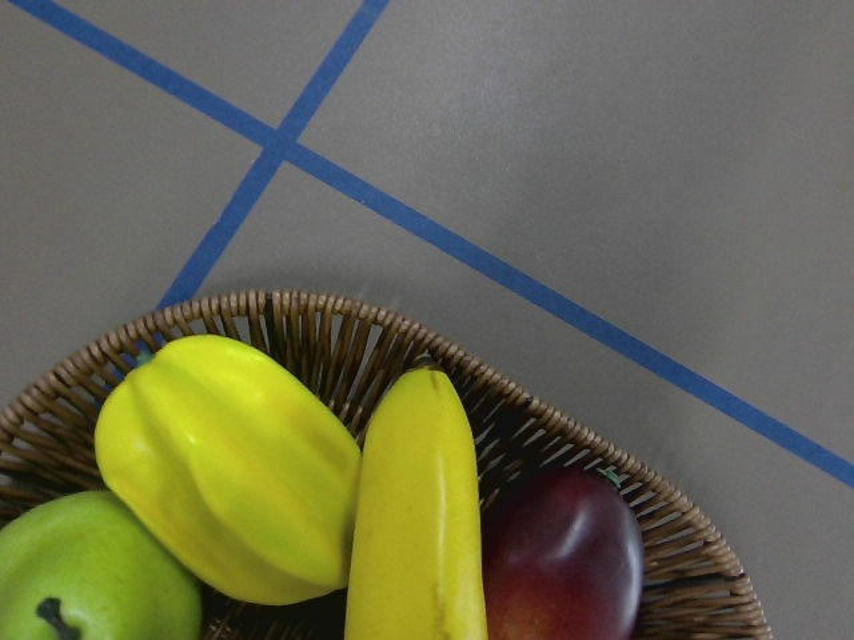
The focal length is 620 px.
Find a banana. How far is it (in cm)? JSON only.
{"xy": [416, 583], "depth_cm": 15.3}
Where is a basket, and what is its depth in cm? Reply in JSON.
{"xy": [344, 346], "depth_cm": 23.7}
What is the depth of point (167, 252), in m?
0.264
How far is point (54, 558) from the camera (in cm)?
17.5
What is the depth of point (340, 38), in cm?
29.2
